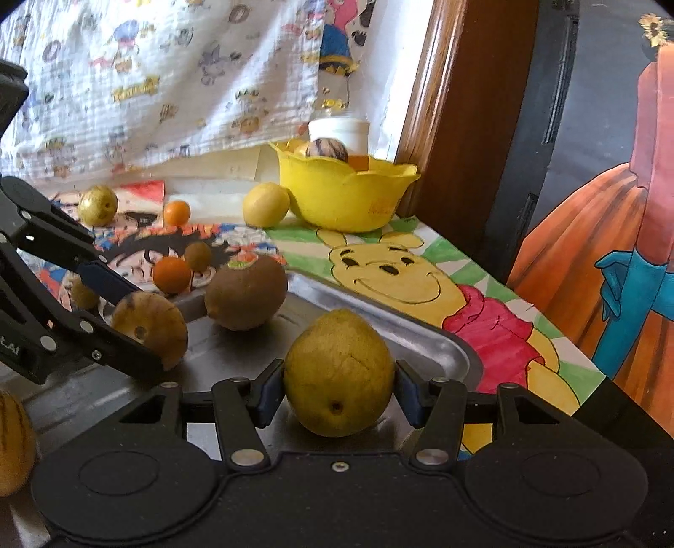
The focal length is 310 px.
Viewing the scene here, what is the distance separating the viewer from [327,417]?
111 millimetres

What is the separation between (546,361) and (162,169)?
561 mm

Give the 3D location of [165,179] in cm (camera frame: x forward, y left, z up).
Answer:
(42.6, 28.0, 17.8)

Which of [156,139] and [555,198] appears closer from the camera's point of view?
[156,139]

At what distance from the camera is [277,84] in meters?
0.397

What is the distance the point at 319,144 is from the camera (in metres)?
0.329

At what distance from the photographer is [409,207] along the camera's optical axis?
1.638 ft

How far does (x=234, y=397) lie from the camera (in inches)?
3.37

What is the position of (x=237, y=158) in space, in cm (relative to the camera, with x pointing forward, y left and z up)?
(46.2, 16.7, 21.6)

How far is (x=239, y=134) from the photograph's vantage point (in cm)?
41.9

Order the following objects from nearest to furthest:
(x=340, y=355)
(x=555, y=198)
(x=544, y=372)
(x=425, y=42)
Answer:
(x=340, y=355)
(x=544, y=372)
(x=425, y=42)
(x=555, y=198)

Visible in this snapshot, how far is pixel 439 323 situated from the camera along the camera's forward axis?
0.282 meters

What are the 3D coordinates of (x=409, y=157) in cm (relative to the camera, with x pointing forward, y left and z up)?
(48.8, -11.5, 22.5)

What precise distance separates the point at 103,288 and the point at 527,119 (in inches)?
27.55

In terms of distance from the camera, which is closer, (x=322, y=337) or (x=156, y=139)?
(x=322, y=337)

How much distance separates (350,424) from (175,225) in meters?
0.332

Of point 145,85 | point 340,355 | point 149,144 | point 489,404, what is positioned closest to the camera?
point 489,404

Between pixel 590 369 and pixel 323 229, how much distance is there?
37.4cm

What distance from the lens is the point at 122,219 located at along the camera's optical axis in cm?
33.2

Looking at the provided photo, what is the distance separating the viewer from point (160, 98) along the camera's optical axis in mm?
322

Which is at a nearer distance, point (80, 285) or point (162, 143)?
point (80, 285)

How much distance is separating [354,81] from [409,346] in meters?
0.471
